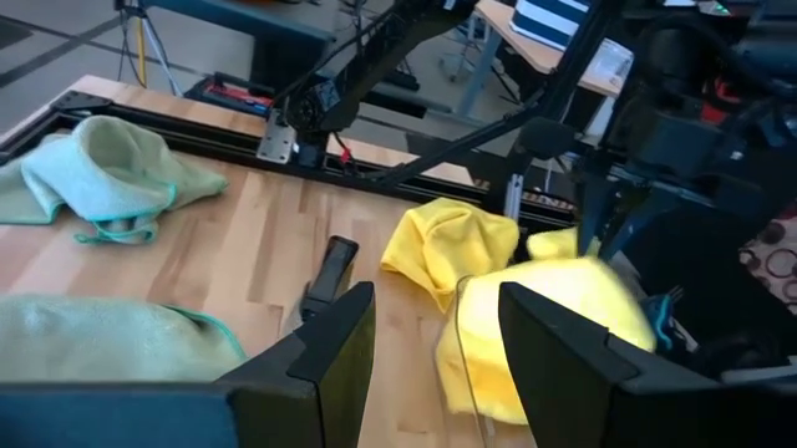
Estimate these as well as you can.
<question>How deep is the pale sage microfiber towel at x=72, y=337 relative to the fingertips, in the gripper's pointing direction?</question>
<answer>0.197 meters</answer>
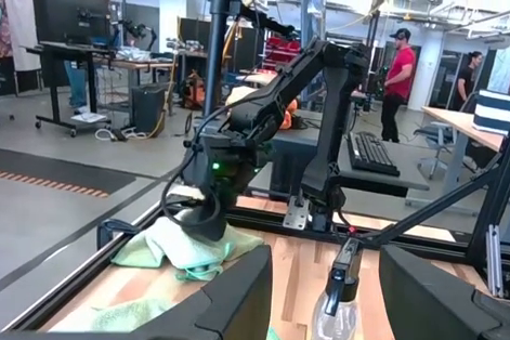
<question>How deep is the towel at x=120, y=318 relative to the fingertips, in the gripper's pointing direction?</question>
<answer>0.262 meters</answer>
